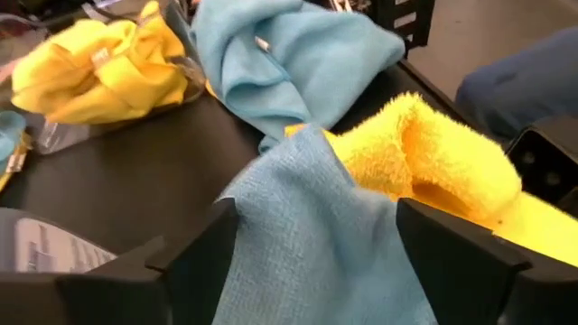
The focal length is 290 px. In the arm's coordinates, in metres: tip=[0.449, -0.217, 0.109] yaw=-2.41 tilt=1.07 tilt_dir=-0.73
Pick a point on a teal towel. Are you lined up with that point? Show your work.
Teal towel: pixel (307, 236)
Spot straight below the gripper: (319, 220)
Offset right in the image: about -0.005 m
Offset up in the image: about -0.005 m
Image right, in the arm's axes = (cos(yaw), sin(yaw)) = (cos(-2.41), sin(-2.41)) = (-0.744, -0.668)
Image up, in the arm's axes = (-sin(yaw), cos(yaw)) = (0.668, -0.744)
Move = offset right * image right + offset up * image up = -0.005 * (-0.744, -0.668) + (-0.005) * (0.668, -0.744) = (0.000, 0.007) m
Target = tip + move = (0.449, -0.217) + (0.000, 0.007) = (0.449, -0.210) m
Distance to move = sqrt(0.000^2 + 0.007^2) = 0.007 m
Lined up (within 0.02 m)? 0.007 < 0.02, so yes
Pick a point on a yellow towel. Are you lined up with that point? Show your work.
Yellow towel: pixel (433, 162)
Spot straight below the gripper: (319, 220)
Offset right in the image: about 0.055 m
Offset up in the image: about 0.038 m
Image right, in the arm's axes = (cos(yaw), sin(yaw)) = (cos(-2.41), sin(-2.41)) = (-0.744, -0.668)
Image up, in the arm's axes = (-sin(yaw), cos(yaw)) = (0.668, -0.744)
Move = offset right * image right + offset up * image up = 0.055 * (-0.744, -0.668) + 0.038 * (0.668, -0.744) = (-0.016, -0.065) m
Target = tip + move = (0.449, -0.217) + (-0.016, -0.065) = (0.433, -0.282) m
Distance to move = sqrt((-0.016)^2 + (-0.065)^2) = 0.067 m
Lined up (within 0.02 m)? 0.067 >= 0.02, so no
